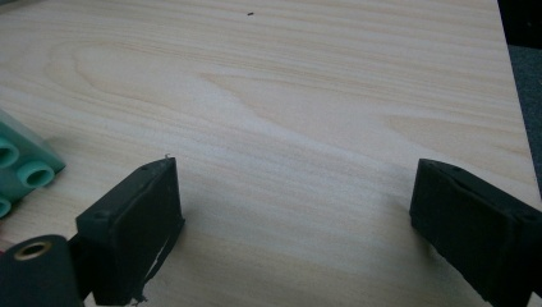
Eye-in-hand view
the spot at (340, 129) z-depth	12 cm
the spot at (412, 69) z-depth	13 cm
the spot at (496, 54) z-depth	14 cm
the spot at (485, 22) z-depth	15 cm
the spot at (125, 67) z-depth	14 cm
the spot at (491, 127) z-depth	12 cm
